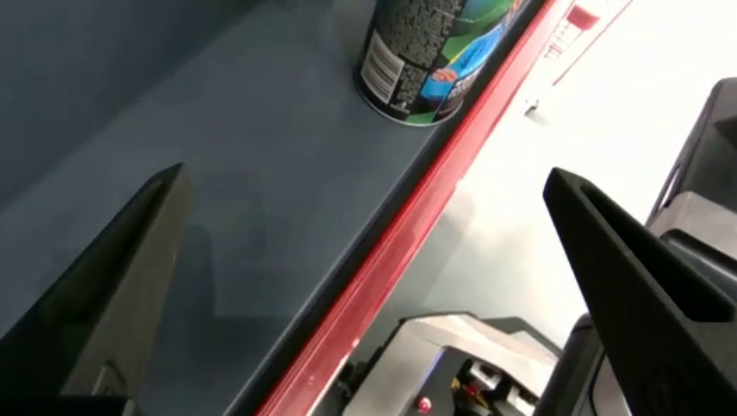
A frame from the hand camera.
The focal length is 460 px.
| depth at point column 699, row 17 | 1.999 metres. |
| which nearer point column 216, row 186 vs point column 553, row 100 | Point column 216, row 186. |
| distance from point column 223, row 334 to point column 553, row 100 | 1.692 metres. |
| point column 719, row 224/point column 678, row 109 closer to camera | Point column 719, row 224. |
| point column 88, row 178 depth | 0.209 metres. |
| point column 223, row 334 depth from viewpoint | 0.193 metres. |
